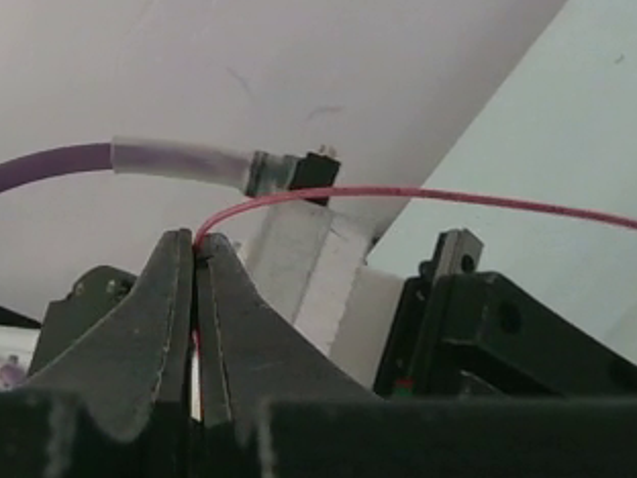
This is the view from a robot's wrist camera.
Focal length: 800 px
Work out how far the spot at pixel (225, 141) is from the camera's viewpoint.
Answer: Approx. 83.4 centimetres
For this image, determine the depth of the spot at pixel (76, 119).
Answer: Approx. 78.1 centimetres
What's the range from the camera to the spot at pixel (552, 62)?
Answer: Approx. 74.2 centimetres
i need the depth for the spot at pixel (176, 11)
Answer: Approx. 72.8 centimetres
whats closer to the camera the spot at pixel (570, 84) or the spot at pixel (152, 213)
Answer: The spot at pixel (570, 84)
How much distance lies between the spot at pixel (76, 119) and the spot at pixel (552, 62), point to point?
Answer: Approx. 45.8 centimetres
Depth of the spot at pixel (374, 27) from the viewer?
Answer: Approx. 78.2 centimetres
